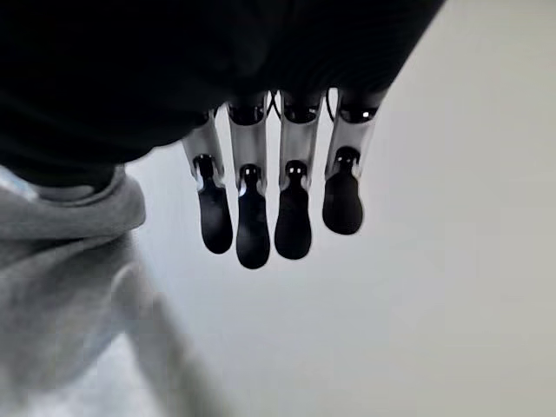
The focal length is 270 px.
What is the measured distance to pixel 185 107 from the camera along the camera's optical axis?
7.4cm

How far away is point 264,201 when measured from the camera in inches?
5.22

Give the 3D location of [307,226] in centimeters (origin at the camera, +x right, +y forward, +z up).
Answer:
(2.1, 13.1, -0.2)

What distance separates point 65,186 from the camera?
13.5 centimetres

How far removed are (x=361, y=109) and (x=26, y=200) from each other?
0.172 m

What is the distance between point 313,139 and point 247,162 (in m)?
0.032

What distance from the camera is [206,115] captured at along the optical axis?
3.15 inches

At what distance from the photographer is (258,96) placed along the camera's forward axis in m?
0.100

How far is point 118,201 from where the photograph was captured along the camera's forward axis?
0.167m

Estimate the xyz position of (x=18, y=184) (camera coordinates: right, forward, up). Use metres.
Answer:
(-0.126, 0.141, 0.019)

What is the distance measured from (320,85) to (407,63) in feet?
1.419

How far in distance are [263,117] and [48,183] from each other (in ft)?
0.336

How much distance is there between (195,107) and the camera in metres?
0.074

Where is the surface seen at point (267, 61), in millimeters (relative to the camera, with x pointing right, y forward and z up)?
(1, 67, 39)

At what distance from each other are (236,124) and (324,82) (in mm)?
49

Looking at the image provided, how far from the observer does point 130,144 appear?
84 mm

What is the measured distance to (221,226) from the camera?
13.0 centimetres

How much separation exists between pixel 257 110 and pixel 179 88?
0.052 m
